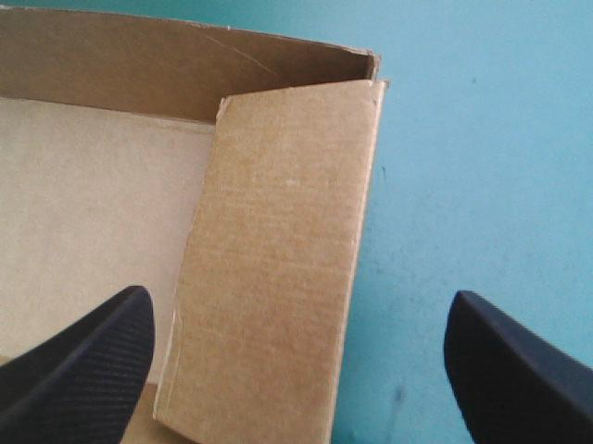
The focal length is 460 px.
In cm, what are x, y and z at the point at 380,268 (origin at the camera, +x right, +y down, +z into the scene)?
(5.5, 4.4, 29.6)

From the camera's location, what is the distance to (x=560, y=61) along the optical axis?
1.026ft

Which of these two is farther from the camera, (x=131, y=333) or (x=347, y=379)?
(x=347, y=379)

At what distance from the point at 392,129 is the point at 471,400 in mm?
227

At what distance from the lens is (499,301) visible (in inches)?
11.33

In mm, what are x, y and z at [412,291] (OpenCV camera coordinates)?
(75, 58, 292)

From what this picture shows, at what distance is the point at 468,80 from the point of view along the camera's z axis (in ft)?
1.030

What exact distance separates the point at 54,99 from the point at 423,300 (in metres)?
0.284

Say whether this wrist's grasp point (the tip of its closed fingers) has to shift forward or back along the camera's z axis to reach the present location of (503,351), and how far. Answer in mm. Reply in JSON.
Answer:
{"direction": "back", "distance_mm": 30}

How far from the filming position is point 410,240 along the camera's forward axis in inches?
11.73

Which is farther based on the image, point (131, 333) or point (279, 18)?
point (279, 18)

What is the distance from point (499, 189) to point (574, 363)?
0.233 metres

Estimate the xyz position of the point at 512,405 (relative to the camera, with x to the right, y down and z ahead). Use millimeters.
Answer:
(42, 40, 89)

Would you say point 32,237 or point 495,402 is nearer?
point 495,402

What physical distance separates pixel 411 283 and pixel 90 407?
0.234m

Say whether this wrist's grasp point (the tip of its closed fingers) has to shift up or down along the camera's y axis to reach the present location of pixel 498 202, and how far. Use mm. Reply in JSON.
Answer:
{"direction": "up", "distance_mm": 31}

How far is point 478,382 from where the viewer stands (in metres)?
0.104

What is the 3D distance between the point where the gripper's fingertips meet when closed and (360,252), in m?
0.181

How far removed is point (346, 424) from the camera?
281 mm

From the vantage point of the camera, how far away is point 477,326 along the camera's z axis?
103 mm

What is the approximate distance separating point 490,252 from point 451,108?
0.099m

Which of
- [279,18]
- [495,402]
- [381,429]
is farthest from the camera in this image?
[279,18]

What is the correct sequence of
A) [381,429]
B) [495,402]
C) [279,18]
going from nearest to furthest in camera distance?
[495,402] → [381,429] → [279,18]

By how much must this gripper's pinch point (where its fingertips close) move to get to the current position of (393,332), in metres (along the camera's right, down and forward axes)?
(0.060, 0.051, 0.166)

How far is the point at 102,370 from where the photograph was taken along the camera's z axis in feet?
0.307

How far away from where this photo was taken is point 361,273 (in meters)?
0.296

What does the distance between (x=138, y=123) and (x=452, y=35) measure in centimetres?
22.6
